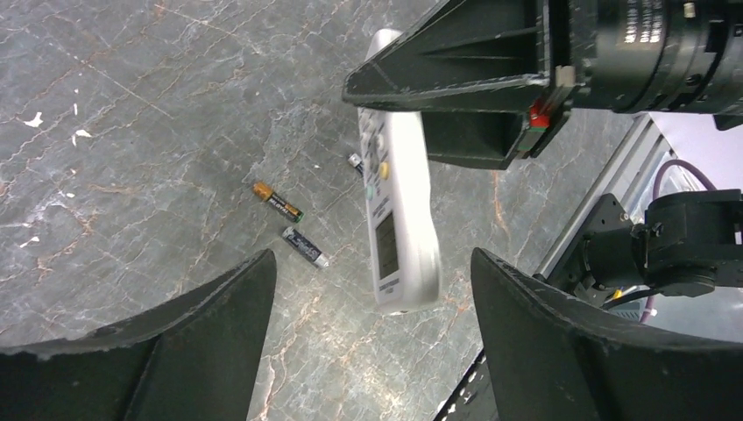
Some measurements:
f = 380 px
* **L/R of the white remote control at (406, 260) w.r.t. gripper:** Right
* **left/right shift for the battery at (295, 239):** Left: 5.9 cm
* **end effector to the battery at (295, 239) axial:** 8.6 cm
